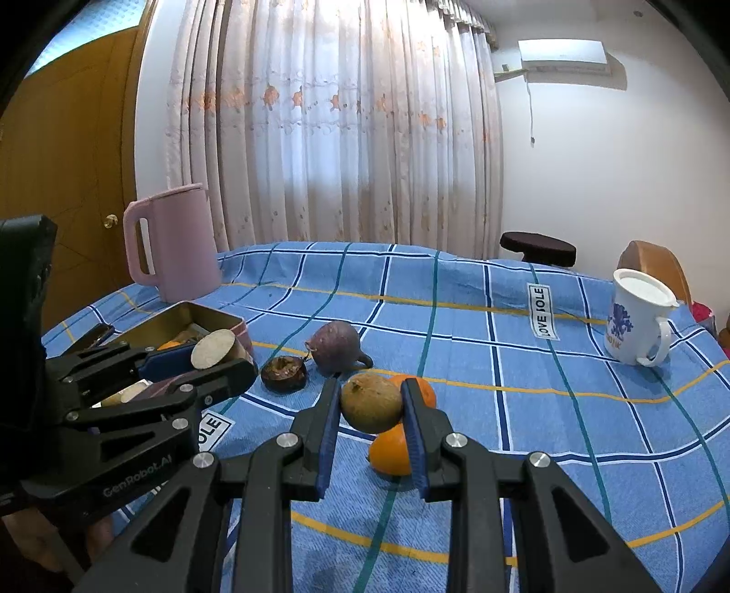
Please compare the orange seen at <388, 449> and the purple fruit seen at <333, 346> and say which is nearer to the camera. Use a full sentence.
In the comparison between the orange seen at <388, 449> and the purple fruit seen at <333, 346>, the closer to the camera is the orange.

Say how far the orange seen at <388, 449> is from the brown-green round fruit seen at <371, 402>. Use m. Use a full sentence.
The estimated distance from the brown-green round fruit seen at <371, 402> to the orange seen at <388, 449> is 0.073 m.

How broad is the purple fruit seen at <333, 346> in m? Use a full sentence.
Side to side, the width of the purple fruit seen at <333, 346> is about 0.046 m.

